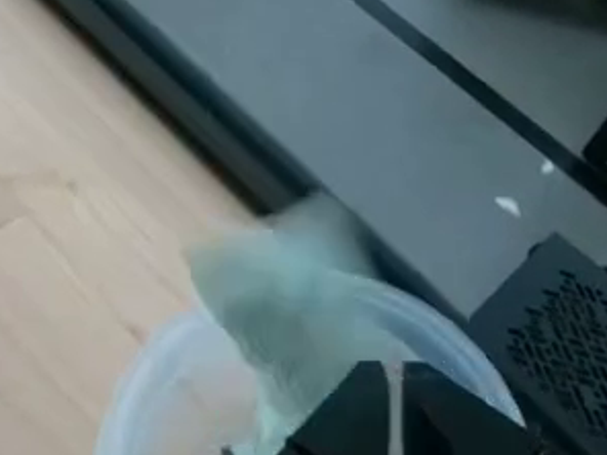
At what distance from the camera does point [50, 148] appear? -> 254 millimeters.
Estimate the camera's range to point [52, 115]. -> 263 millimeters.
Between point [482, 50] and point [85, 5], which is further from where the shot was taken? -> Point [482, 50].
